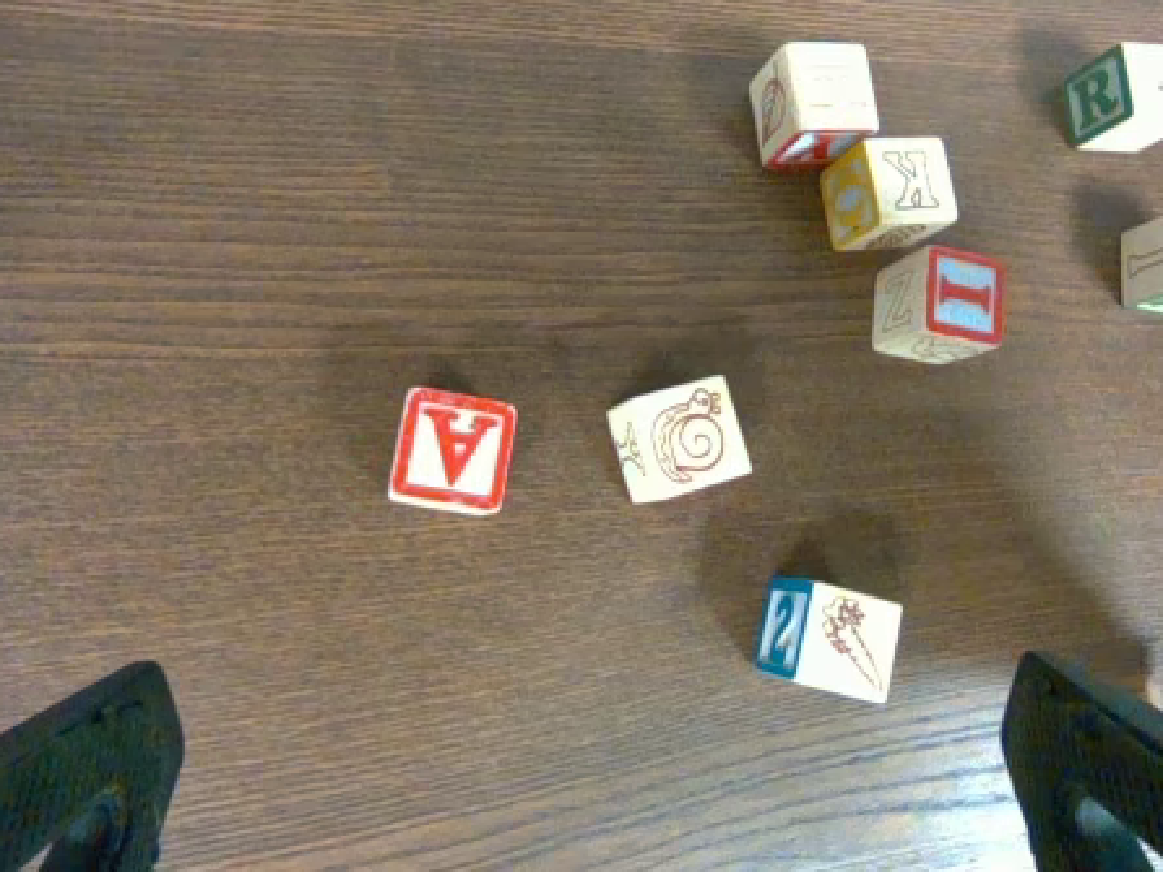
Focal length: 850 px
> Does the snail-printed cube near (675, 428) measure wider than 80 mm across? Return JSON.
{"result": false}
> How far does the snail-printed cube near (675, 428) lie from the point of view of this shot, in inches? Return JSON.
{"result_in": 10}
